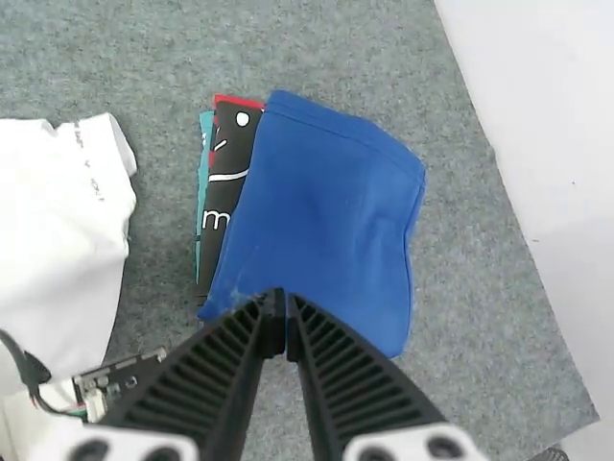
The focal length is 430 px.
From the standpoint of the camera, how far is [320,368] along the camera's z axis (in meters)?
0.096

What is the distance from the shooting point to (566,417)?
1.412ft

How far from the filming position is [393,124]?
0.444m

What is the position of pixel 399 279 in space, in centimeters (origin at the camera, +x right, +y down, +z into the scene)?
(6.0, 3.5, 31.4)

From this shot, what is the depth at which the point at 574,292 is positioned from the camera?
0.432 meters

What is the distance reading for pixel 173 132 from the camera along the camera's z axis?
36.1 cm

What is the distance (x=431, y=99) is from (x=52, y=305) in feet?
1.314

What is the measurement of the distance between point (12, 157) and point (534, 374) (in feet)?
1.613

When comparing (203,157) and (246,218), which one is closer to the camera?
(246,218)

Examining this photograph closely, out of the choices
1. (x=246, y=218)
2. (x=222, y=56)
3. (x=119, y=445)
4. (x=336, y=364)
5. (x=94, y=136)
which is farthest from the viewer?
(x=222, y=56)

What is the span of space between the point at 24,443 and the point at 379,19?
1.596ft

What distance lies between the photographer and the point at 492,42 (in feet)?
1.484

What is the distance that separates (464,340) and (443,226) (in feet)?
0.367

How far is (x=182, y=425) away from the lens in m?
0.079

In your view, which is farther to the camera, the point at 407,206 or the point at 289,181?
the point at 407,206

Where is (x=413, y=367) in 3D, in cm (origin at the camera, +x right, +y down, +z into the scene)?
(8.6, 12.1, 38.7)

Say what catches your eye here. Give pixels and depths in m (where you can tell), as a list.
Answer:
- black shirt (226, 192): 0.317 m
- teal shirt (203, 173)
- blue shirt (325, 221): 0.305 m

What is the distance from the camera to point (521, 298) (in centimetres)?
44.7
